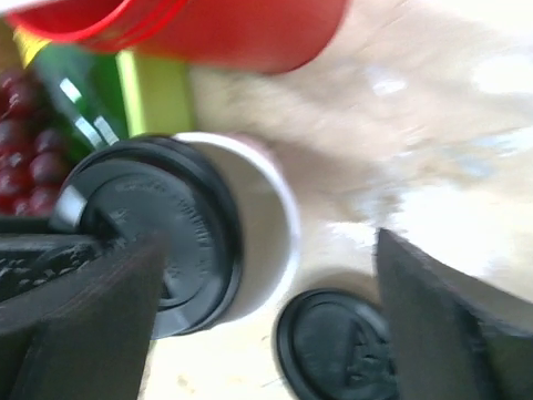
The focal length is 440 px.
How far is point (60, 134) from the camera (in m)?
0.285
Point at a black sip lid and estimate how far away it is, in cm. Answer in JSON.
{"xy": [140, 186], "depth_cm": 17.2}
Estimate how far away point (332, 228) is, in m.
0.279
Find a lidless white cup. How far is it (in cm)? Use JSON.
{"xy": [268, 211], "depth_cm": 18.7}
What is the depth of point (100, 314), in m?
0.093
